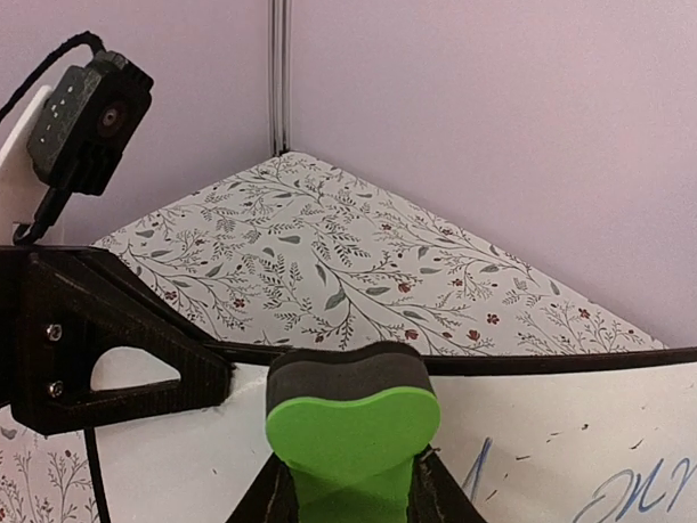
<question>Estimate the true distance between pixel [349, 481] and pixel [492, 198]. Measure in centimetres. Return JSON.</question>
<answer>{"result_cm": 52.9}</answer>
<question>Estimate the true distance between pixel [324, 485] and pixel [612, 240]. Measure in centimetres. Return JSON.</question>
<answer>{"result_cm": 51.6}</answer>
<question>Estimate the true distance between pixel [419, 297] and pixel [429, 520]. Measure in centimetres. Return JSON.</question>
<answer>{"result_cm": 41.3}</answer>
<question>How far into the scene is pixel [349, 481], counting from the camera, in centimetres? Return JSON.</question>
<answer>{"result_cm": 8.0}</answer>
